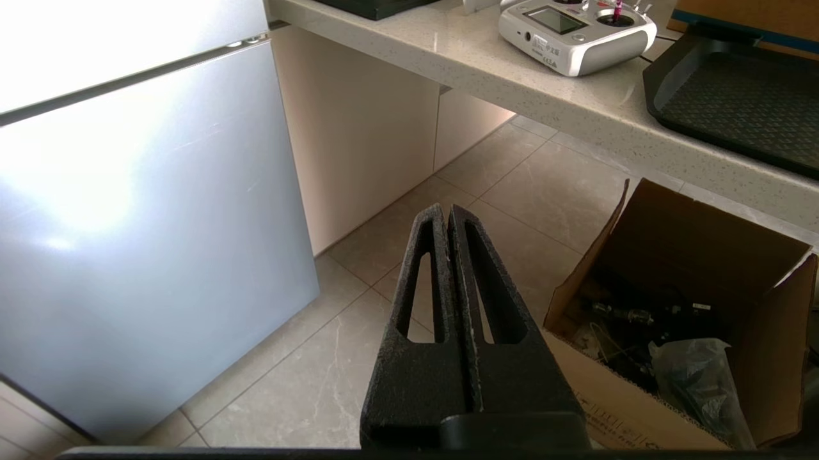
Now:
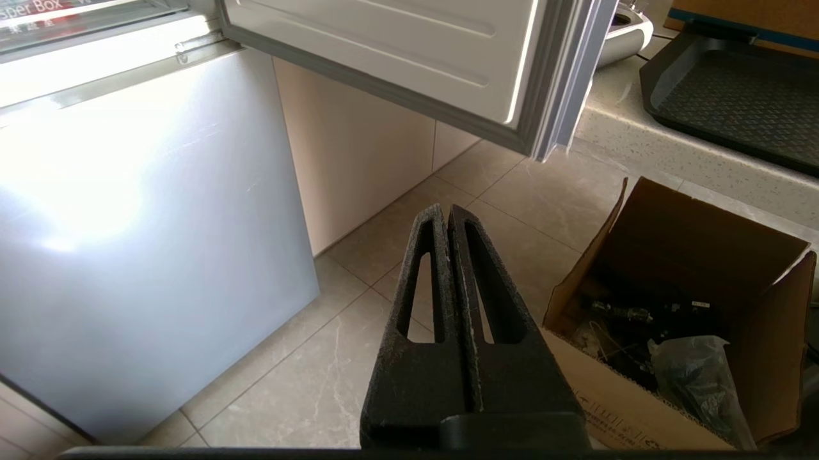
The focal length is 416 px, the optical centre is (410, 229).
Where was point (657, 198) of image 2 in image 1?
[658, 199]
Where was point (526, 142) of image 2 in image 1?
moved
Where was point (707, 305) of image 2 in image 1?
[708, 307]
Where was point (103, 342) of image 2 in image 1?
[103, 341]
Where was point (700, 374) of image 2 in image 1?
[701, 376]
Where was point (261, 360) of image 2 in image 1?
[261, 359]
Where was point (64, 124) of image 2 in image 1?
[65, 122]
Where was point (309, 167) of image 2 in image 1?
[310, 167]
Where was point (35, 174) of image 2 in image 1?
[36, 173]
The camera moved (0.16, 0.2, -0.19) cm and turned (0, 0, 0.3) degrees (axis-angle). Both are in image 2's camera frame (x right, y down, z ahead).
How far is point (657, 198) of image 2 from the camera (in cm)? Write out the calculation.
In image 1: (658, 199)
Lens distortion: small
Corrected for the turn = (658, 199) rotated by (0, 0, -0.3) degrees = (658, 198)
Shift in x = 658 − 657 = 1 px, too small to triangulate
Depth by eye ≈ 123.3 cm
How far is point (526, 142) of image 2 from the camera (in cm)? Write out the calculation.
In image 1: it moved, so can't triangulate
Depth by eye ≈ 46.6 cm
